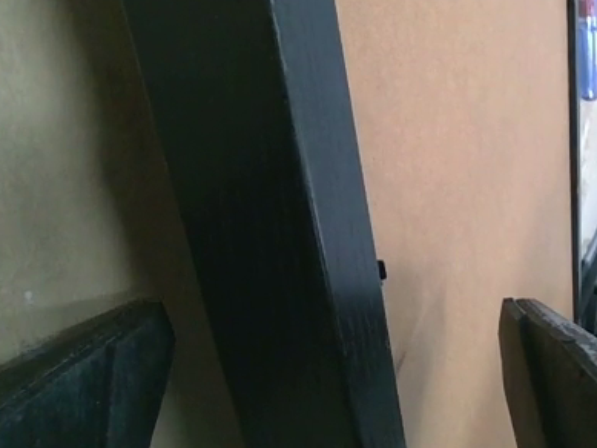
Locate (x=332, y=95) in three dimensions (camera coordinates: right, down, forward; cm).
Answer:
(0.6, -2.3, 11.6)

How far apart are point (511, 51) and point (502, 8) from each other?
0.083 feet

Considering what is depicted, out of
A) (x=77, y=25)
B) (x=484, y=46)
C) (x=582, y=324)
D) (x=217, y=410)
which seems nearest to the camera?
(x=77, y=25)

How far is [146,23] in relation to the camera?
0.11m

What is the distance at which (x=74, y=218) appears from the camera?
0.457ft

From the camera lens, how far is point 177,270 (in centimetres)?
16.4

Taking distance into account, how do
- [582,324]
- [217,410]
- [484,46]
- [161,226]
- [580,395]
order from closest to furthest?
[580,395] < [161,226] < [217,410] < [484,46] < [582,324]

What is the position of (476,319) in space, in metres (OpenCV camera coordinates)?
(0.085, 0.046, 0.308)

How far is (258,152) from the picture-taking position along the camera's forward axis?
11.3 centimetres

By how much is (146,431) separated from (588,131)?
0.49 metres

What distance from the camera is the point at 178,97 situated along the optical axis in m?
0.12

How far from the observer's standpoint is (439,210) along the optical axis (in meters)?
0.26

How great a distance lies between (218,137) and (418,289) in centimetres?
15.2

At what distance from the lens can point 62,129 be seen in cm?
13.5

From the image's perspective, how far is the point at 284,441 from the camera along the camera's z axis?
0.14m

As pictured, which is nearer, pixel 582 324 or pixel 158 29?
pixel 158 29

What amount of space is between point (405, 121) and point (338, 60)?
0.12 m

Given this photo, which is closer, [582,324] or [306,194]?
[306,194]

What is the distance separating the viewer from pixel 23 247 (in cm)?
13.1

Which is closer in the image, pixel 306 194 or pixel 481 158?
pixel 306 194

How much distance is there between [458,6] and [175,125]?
0.601 feet

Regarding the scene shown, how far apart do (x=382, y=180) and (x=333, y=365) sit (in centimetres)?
10.8

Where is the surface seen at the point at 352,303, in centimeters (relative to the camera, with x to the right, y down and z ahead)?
(1.1, 1.5, 12.6)
